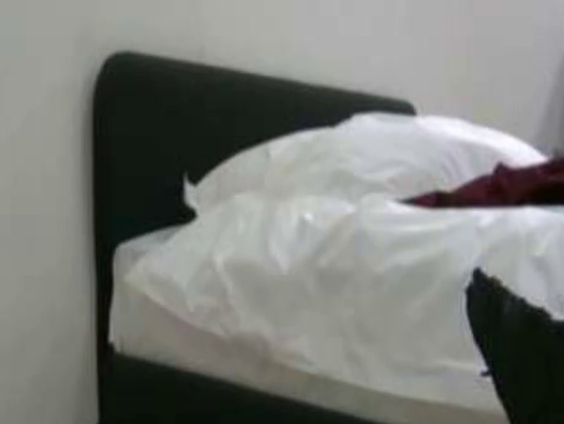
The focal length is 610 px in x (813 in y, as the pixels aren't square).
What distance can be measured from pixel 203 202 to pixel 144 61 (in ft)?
0.876

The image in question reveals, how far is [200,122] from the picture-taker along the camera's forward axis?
57.04 inches

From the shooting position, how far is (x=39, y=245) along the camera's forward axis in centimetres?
119.1

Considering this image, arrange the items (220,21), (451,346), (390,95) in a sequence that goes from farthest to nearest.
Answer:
1. (390,95)
2. (220,21)
3. (451,346)

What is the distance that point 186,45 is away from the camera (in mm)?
1495

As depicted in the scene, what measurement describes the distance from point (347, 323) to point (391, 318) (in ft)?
0.229

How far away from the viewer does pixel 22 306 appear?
1.158 m

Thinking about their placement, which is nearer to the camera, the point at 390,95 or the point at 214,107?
the point at 214,107

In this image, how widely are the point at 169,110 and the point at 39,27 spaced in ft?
1.048

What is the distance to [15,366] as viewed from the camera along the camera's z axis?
3.746 feet

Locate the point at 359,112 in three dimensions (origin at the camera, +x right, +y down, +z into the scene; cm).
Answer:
(22.7, -22.3, 197.9)

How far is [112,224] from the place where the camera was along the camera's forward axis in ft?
4.279

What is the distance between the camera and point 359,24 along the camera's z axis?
81.89 inches

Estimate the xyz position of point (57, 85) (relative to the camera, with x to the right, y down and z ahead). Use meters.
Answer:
(-0.460, -0.197, 1.220)

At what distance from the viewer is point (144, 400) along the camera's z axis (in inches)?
47.30

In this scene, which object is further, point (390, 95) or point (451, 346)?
point (390, 95)

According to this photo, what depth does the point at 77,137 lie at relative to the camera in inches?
49.51

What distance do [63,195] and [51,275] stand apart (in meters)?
0.129

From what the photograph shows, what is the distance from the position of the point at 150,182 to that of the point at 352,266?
0.601 metres

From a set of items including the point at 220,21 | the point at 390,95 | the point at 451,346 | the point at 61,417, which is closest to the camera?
the point at 451,346

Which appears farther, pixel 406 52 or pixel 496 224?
pixel 406 52

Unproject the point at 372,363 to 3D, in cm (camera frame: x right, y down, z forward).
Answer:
(12.1, 15.8, 86.1)

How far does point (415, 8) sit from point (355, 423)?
1.697 metres
